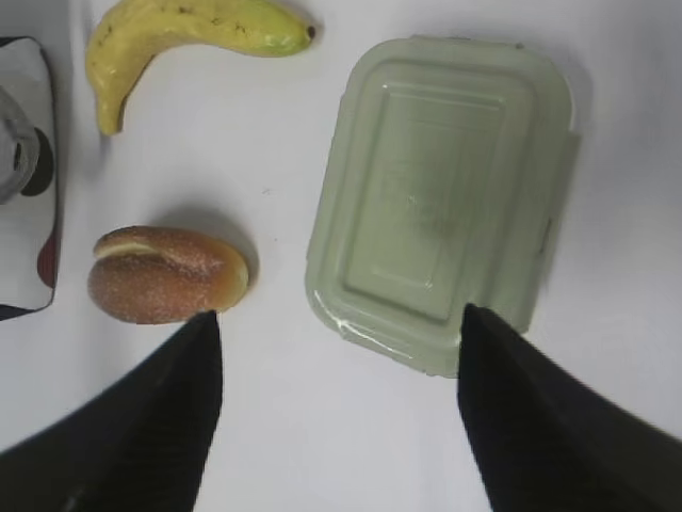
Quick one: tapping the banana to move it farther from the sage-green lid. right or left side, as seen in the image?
Right

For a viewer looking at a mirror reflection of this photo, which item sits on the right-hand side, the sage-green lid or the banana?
The banana

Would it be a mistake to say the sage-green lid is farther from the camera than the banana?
Yes

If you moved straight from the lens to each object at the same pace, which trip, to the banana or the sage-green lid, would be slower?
The banana

